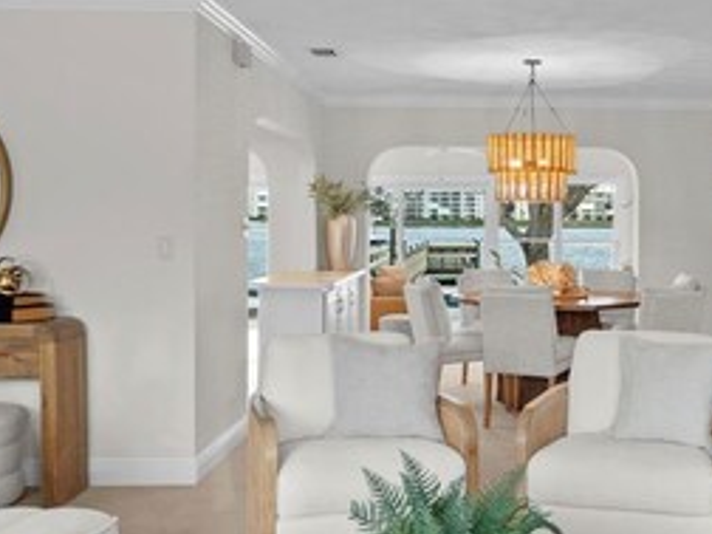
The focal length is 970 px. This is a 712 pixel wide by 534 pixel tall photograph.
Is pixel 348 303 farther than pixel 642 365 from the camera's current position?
Yes

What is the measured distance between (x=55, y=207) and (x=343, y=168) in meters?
4.25

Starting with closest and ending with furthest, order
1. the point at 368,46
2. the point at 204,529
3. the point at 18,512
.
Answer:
the point at 18,512, the point at 204,529, the point at 368,46

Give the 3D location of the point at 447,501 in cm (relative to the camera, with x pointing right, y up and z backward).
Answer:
(22, -53, -230)

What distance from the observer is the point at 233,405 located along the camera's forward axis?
20.0 feet

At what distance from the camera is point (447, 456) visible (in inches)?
152

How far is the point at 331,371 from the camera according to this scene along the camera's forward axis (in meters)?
4.20

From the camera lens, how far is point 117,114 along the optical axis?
519 centimetres

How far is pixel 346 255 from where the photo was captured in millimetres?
8832

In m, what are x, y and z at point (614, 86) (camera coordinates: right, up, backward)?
(2.13, 1.49, -7.69)

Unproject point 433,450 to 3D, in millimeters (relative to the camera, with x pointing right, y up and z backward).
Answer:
(317, -706, -3893)

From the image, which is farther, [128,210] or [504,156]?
[504,156]

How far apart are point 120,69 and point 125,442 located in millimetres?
1903

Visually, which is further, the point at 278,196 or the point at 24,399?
the point at 278,196

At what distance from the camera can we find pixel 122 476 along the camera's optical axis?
537 centimetres

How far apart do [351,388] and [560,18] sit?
2.35m

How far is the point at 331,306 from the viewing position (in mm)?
7382

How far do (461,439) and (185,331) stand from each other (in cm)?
187

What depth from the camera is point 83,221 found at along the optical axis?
5272 mm

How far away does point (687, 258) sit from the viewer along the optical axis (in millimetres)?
8882

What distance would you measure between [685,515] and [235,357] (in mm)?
3217

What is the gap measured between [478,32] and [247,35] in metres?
1.42

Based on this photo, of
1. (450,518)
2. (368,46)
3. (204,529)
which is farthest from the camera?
(368,46)
